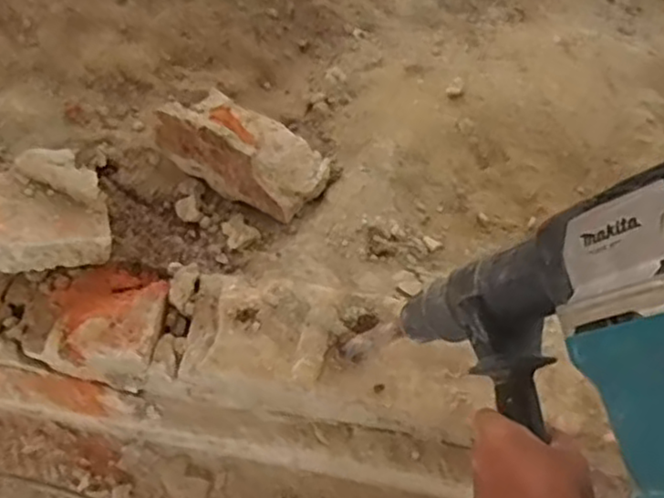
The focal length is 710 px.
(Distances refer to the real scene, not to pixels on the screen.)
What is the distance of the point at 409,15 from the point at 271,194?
0.403 meters

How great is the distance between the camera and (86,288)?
85.6cm

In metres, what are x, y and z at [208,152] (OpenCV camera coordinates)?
(-0.157, -0.122, 0.904)

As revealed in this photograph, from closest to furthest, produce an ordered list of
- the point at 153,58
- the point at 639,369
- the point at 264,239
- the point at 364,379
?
the point at 639,369 < the point at 364,379 < the point at 264,239 < the point at 153,58

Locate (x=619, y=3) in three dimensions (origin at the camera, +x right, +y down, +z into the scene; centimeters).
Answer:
(45.7, -39.0, 112.8)

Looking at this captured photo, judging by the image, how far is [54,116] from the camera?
3.247 feet

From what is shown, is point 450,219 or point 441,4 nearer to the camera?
point 450,219

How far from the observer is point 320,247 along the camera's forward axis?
2.823ft

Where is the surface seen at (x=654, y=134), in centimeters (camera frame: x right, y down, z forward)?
(44.6, -15.8, 98.2)

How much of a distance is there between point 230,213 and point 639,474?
0.628 meters

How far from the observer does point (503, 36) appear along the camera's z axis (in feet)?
3.498

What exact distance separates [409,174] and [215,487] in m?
0.588

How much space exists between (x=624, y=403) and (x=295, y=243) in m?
0.520

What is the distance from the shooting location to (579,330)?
17.11 inches

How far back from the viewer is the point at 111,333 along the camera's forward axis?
2.589 feet

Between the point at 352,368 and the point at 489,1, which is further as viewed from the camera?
the point at 489,1

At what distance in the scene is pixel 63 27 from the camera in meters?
1.044

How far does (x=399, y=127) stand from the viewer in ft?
3.182

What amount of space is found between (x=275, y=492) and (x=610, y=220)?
850mm

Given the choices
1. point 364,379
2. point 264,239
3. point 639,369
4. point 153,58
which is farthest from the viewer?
point 153,58

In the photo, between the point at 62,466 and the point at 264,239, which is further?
the point at 62,466

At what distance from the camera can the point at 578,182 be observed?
942mm

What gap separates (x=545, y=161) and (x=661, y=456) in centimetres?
60.1
